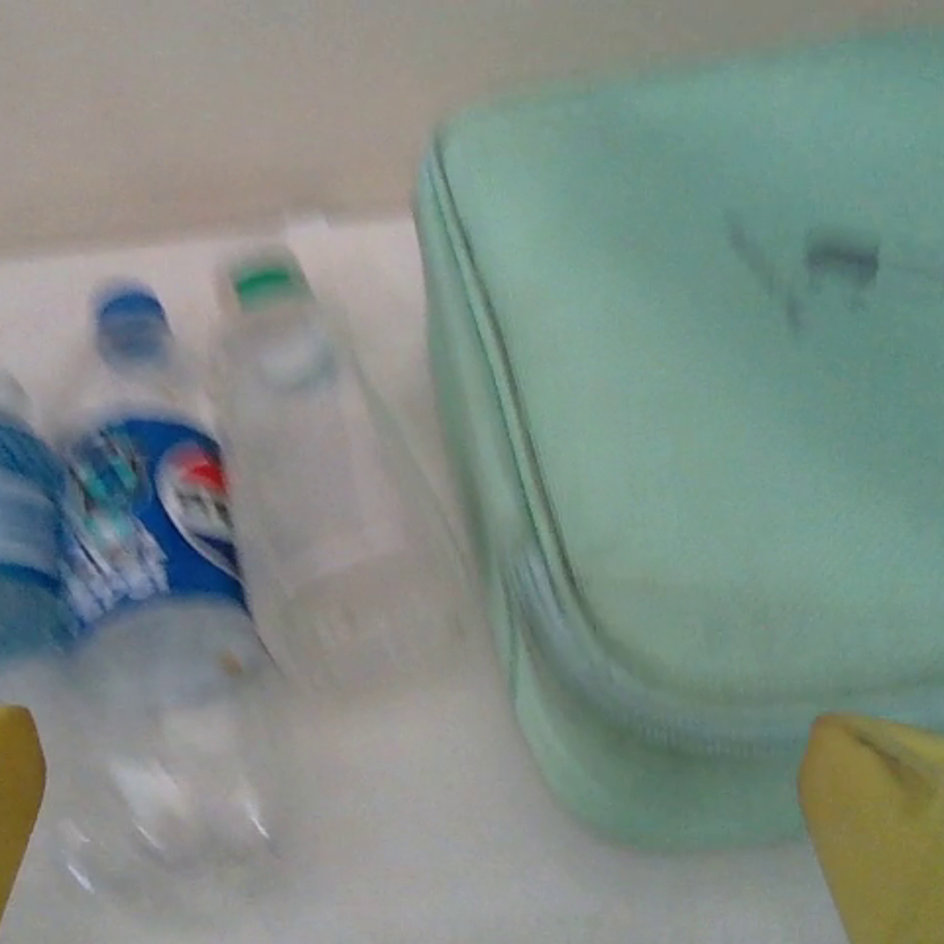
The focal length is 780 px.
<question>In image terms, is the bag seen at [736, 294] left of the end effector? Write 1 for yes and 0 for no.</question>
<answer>0</answer>
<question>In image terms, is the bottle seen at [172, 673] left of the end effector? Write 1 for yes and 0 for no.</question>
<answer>1</answer>
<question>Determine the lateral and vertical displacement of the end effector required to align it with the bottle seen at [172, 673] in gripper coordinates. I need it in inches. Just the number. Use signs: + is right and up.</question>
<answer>[-2.6, -2.7]</answer>
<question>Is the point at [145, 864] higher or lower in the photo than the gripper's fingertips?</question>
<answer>lower</answer>
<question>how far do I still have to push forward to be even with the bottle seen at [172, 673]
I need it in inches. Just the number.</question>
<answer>3.5</answer>
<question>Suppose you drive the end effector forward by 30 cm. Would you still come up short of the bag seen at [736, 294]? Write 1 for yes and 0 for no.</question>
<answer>0</answer>
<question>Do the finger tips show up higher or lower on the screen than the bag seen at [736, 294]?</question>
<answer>lower</answer>
